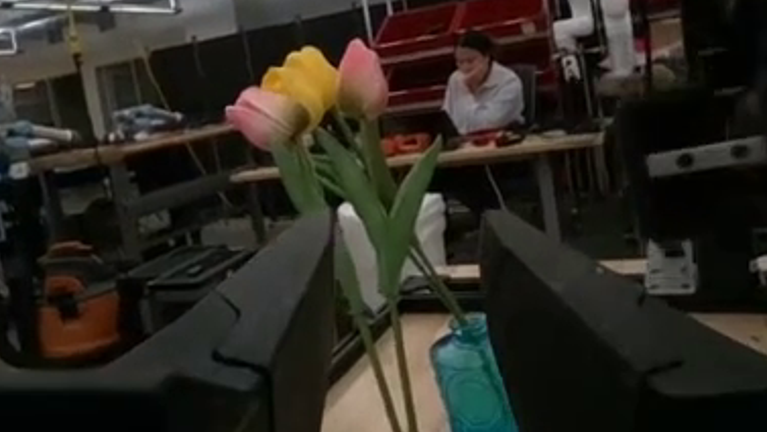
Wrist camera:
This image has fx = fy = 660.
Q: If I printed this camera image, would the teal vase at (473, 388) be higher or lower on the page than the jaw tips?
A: The teal vase at (473, 388) is lower in the camera image.
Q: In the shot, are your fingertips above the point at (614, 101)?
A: No.
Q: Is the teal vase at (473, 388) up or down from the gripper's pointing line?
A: Shift down.
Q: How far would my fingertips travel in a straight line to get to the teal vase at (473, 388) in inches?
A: Around 16.3 in, I'd say.
